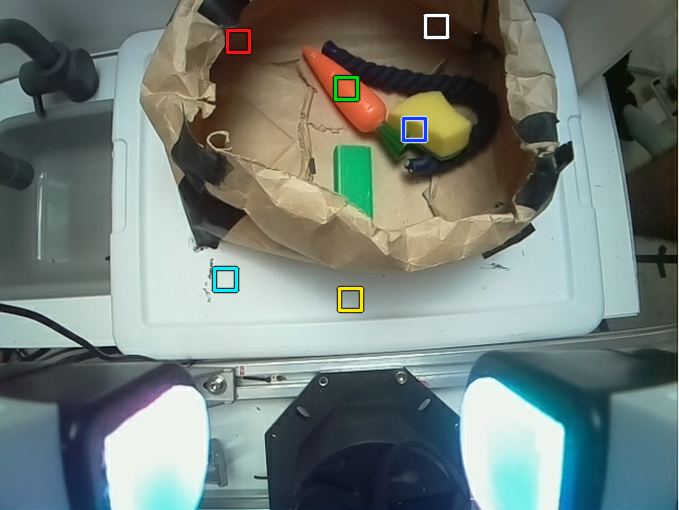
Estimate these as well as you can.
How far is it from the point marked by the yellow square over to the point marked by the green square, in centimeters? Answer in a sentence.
It comes to 17.2 centimeters.
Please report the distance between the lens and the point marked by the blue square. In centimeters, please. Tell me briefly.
Maybe 26.8 centimeters.
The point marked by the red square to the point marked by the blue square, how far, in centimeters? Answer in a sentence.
They're about 16.8 centimeters apart.
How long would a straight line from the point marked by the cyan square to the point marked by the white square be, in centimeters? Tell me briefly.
28.1 centimeters
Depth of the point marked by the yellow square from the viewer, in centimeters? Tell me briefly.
Around 29.0 centimeters.
